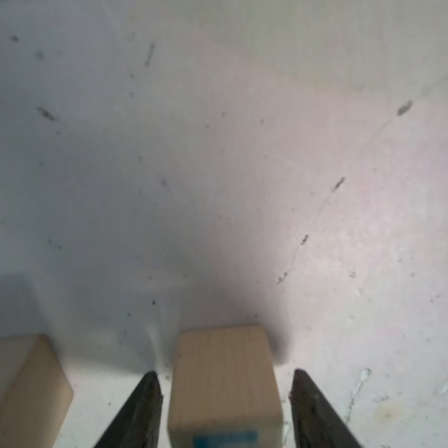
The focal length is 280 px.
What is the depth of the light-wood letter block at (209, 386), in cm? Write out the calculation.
Actual size ≈ 2.8 cm
Edge pixels: (171, 386), (277, 386)
Size in pixels = 277 - 171 = 106 px
Depth = focal length * actual size / size in pixels = 280 * 2.8 / 106 = 7.4 cm
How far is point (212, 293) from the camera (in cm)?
8.5
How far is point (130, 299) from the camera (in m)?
0.08
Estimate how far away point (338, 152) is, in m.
0.07
